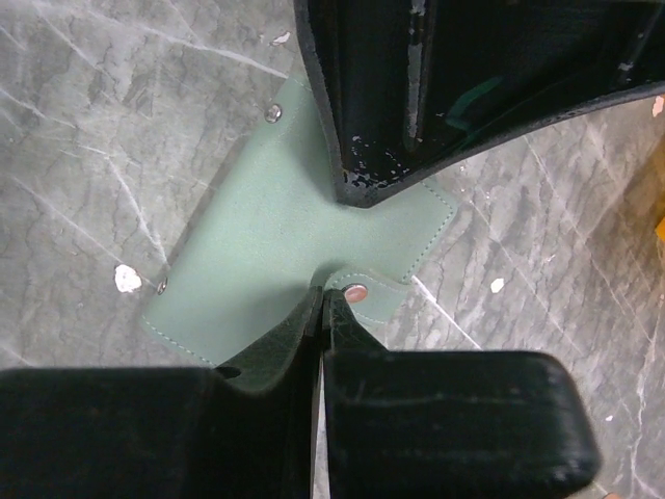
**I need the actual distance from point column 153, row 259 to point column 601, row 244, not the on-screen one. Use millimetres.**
207 millimetres

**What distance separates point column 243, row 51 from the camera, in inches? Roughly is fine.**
5 inches

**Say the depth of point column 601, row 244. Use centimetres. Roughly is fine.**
20 centimetres

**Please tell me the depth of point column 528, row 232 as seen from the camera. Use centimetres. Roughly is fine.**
19 centimetres

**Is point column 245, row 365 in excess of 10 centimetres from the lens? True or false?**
false

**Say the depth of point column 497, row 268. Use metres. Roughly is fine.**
0.19 metres

